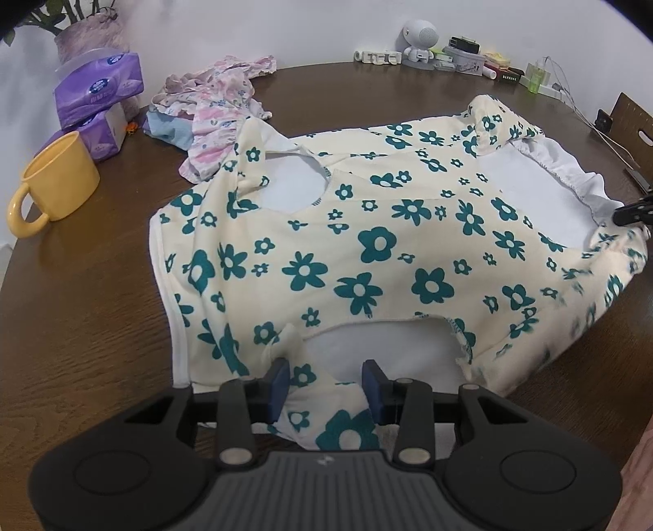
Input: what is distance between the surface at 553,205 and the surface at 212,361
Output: Around 366 mm, point to point.
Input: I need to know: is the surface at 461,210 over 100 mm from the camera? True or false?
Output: true
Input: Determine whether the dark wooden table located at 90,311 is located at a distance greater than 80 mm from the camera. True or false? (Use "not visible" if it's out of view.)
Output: true
